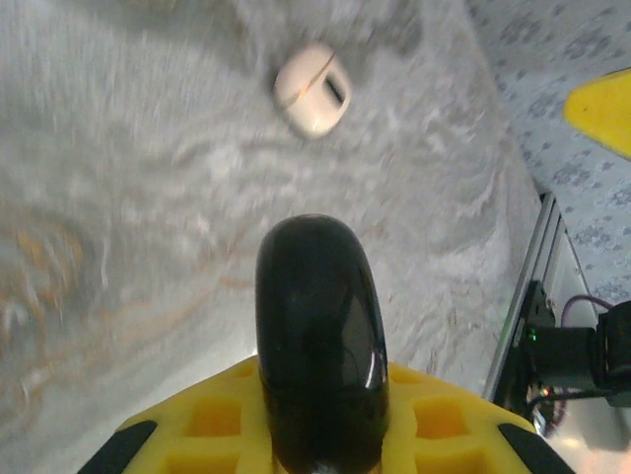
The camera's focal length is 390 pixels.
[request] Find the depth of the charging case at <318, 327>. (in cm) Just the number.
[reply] 5.8
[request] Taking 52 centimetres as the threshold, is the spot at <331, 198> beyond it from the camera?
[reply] no
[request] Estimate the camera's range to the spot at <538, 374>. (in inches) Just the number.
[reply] 15.7
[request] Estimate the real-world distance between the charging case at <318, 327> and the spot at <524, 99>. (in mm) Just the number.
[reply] 642
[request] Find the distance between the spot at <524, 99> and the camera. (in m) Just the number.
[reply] 0.577
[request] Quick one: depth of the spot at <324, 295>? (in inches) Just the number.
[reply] 2.4
